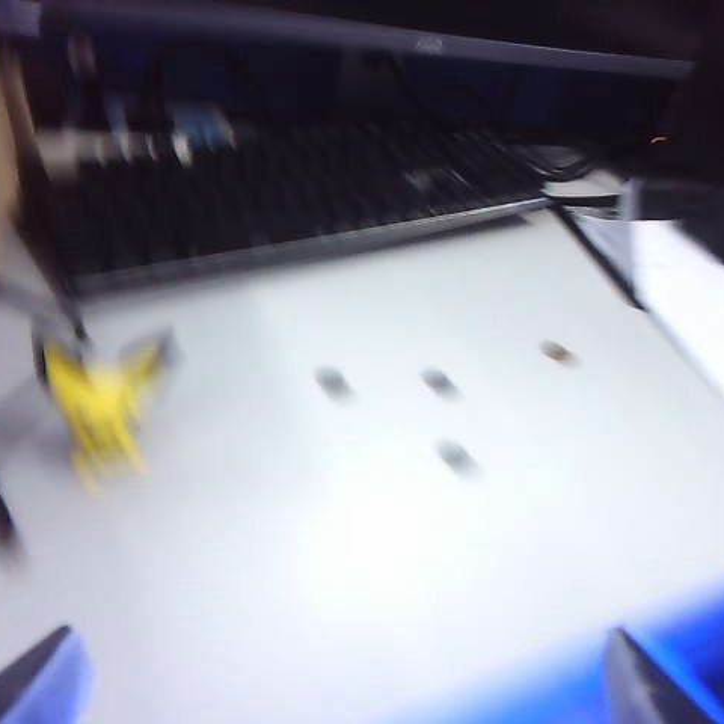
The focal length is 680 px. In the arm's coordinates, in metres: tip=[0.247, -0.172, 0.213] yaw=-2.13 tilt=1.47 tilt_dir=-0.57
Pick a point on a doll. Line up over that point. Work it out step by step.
Doll: pixel (100, 404)
Going straight down, the gripper lands: below the image
Gap right in the image ≈ -0.120 m
Gap up in the image ≈ 0.195 m
Image right, in the arm's axes = (cos(yaw), sin(yaw)) = (cos(-2.13), sin(-2.13)) = (-0.531, -0.848)
Image up, in the arm's axes = (-sin(yaw), cos(yaw)) = (0.848, -0.531)
Move = gap right · image right + gap up · image up = -0.120 · (-0.531, -0.848) + 0.195 · (0.848, -0.531) = (0.229, -0.002) m
New position = tip + move = (0.247, -0.172) + (0.229, -0.002) = (0.476, -0.174) m
Distance to move = √(0.229² + (-0.002)²) = 0.229 m
Lined up before the move (within 0.02 m)? 0.229 ≥ 0.02, so no
